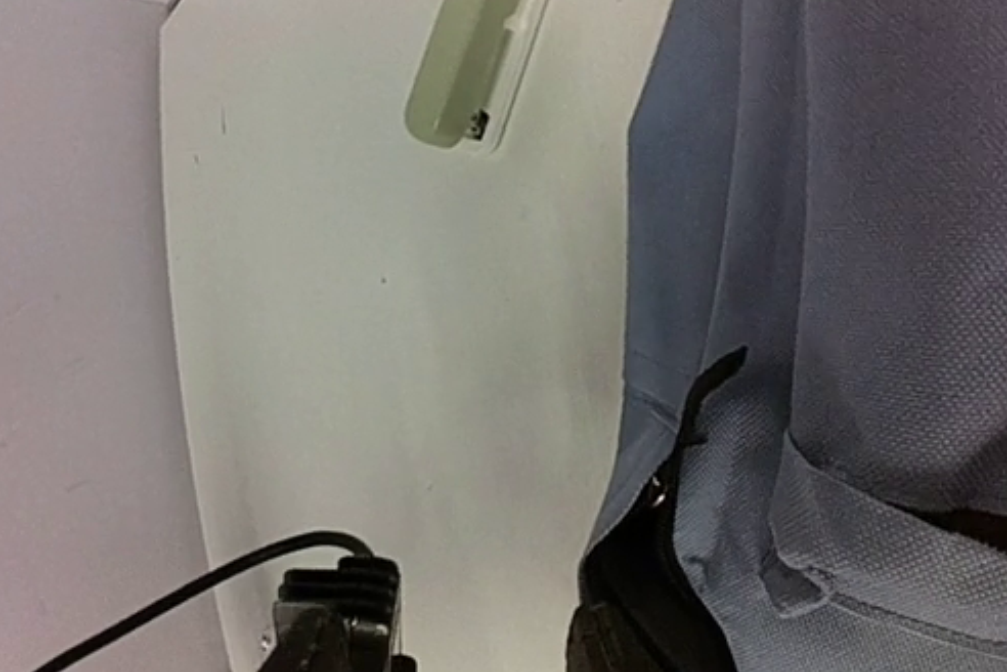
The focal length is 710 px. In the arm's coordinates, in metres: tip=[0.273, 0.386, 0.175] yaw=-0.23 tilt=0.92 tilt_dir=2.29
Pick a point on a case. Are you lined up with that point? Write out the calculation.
Case: at (479, 37)
Going straight down, the gripper lands at: (847, 434)
Offset right in the picture ≈ -0.142 m
Offset up in the picture ≈ 0.161 m
Picture right, in the arm's axes = (cos(yaw), sin(yaw)) = (cos(-0.23), sin(-0.23)) = (0.974, -0.228)
Picture up, in the arm's axes = (-sin(yaw), cos(yaw)) = (0.228, 0.974)
Move = offset right × picture right + offset up × picture up = -0.142 × (0.974, -0.228) + 0.161 × (0.228, 0.974) = (-0.102, 0.189) m
Goal = tip + move = (0.273, 0.386) + (-0.102, 0.189) = (0.171, 0.575) m
Distance to move = √((-0.102)² + 0.189²) = 0.215 m
Lined up (within 0.02 m)? 0.215 ≥ 0.02, so no
